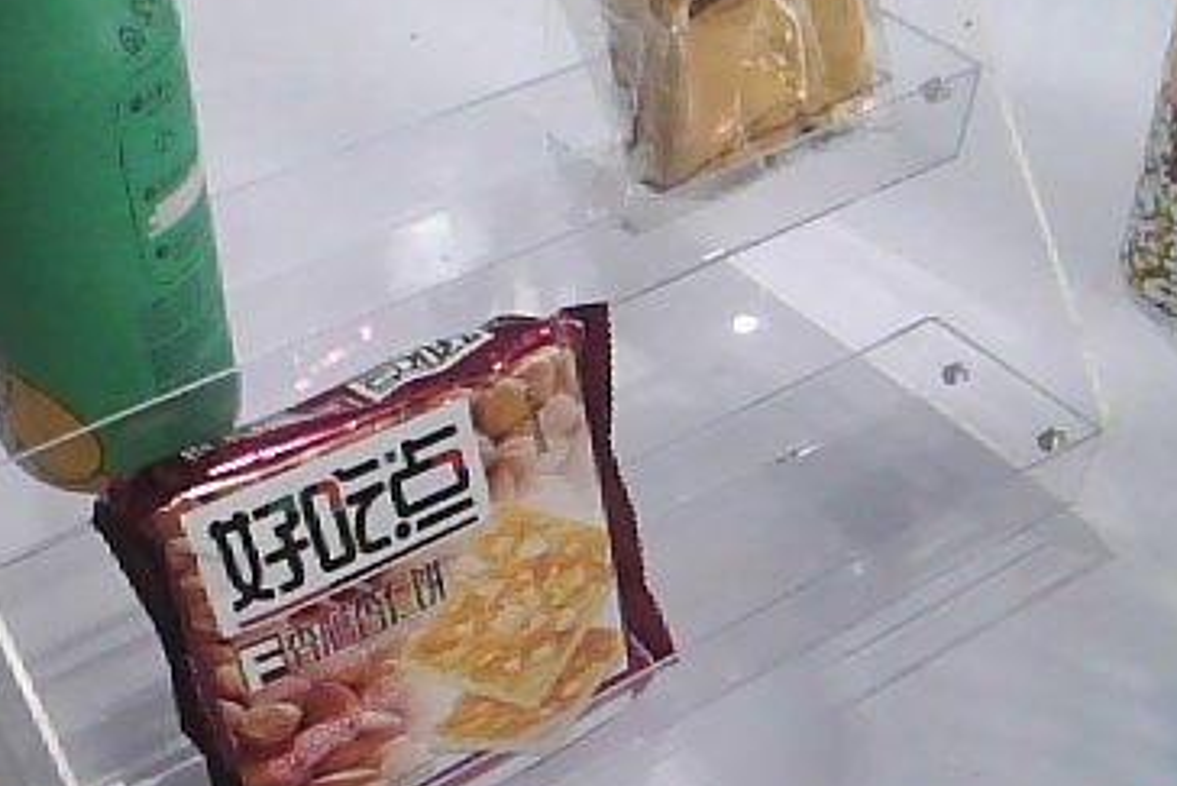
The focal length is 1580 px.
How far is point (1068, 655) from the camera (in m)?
0.50
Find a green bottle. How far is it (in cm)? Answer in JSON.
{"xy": [33, 66], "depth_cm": 33.3}
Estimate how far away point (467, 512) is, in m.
0.41
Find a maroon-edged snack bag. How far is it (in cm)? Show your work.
Position in the image: (392, 590)
Edge pixels: (172, 682), (624, 489)
Span in pixels = sqrt((624 - 172)^2 + (682 - 489)^2) = 491 px
Actual span: about 13.6 cm
Depth = focal length * actual span / span in pixels = 1580 * 13.6 / 491 = 43.8 cm
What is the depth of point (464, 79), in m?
0.76
